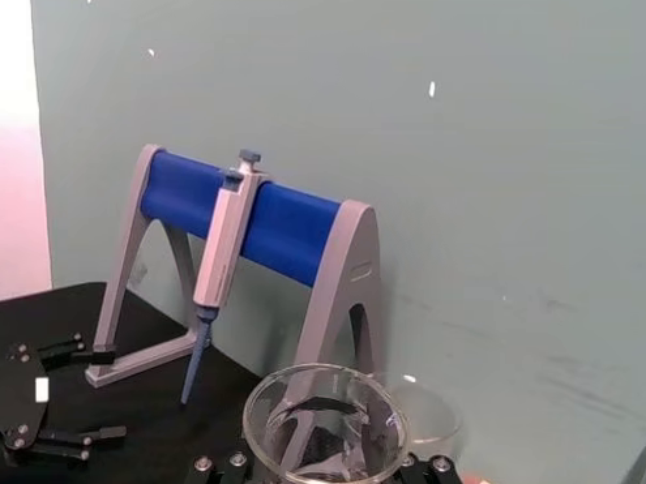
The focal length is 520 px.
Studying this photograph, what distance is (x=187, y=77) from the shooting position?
639mm

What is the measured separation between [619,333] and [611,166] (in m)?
0.12

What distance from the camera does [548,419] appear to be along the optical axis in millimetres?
405

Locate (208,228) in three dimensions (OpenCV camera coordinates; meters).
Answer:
(-0.109, -0.012, 0.481)

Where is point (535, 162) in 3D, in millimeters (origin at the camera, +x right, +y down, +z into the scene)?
(154, -58, 382)

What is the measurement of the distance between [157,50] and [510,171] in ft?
1.63

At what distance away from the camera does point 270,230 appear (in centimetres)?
43.4

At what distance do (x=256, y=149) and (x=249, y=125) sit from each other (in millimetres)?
28

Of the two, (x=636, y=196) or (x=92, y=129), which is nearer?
(x=636, y=196)

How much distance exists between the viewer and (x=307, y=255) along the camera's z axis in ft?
1.34

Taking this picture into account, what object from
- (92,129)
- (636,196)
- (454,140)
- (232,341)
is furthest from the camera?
(92,129)

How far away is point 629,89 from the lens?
338mm

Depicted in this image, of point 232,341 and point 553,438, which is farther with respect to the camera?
point 232,341

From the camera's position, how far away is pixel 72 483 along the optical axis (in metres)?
0.43

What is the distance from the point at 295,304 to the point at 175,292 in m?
0.25

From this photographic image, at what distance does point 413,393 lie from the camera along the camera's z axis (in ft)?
1.48

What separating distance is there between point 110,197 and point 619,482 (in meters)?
0.76

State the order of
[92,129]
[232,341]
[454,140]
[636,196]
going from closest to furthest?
[636,196] < [454,140] < [232,341] < [92,129]

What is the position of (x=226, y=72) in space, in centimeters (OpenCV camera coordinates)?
(-11.1, -19.5, 58.9)

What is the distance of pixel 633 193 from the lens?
1.131 ft

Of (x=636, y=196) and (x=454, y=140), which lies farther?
(x=454, y=140)

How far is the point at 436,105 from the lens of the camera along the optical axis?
42.6 cm

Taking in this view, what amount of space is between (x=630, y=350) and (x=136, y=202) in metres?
0.47
